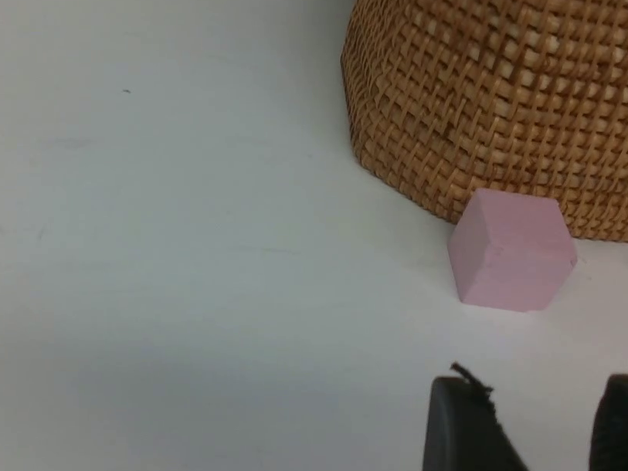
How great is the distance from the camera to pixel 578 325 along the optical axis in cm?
29.9

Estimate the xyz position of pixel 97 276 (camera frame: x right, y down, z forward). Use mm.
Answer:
(-81, 15, 257)

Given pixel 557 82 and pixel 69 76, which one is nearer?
pixel 557 82

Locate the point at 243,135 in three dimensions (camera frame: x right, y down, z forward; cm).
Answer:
(-3.4, -4.9, 33.8)

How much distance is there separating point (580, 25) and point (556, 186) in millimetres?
74

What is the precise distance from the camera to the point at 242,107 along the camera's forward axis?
0.354 meters

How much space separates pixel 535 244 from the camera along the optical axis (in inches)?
10.82

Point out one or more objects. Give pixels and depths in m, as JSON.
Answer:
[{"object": "open wicker basket", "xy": [558, 103], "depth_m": 0.277}]

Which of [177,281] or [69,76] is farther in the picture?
[69,76]

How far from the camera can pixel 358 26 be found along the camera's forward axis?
367mm

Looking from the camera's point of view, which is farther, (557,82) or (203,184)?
(203,184)

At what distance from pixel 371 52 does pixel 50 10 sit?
180 millimetres

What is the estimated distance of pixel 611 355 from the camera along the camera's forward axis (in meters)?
0.291

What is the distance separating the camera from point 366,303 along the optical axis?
0.279 meters

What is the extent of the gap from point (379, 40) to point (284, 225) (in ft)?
0.317

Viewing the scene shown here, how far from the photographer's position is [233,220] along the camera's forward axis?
29.5 centimetres

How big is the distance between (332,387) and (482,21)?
0.146 meters

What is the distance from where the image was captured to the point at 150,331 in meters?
0.245
